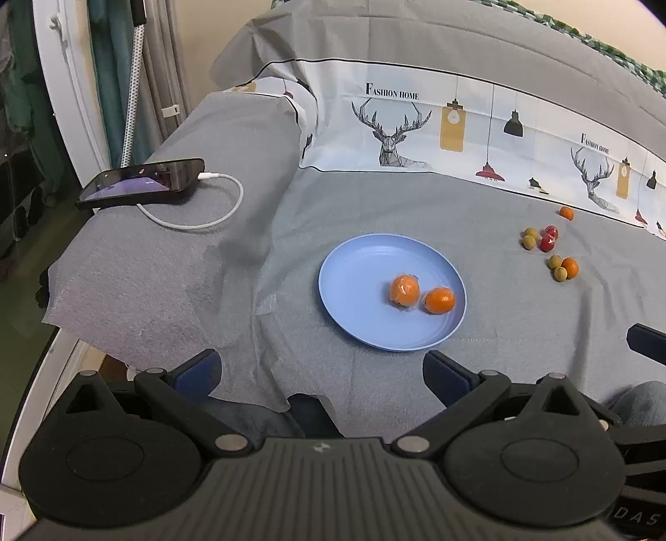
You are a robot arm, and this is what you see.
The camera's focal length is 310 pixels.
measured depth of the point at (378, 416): 306 millimetres.
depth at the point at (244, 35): 586 millimetres.
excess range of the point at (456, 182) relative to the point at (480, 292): 200 millimetres.
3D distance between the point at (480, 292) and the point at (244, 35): 783 millimetres.
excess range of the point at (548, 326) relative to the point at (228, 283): 50 millimetres.
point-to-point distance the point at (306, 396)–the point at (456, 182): 559 millimetres.
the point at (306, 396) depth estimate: 277 millimetres.
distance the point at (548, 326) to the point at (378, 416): 295 millimetres.
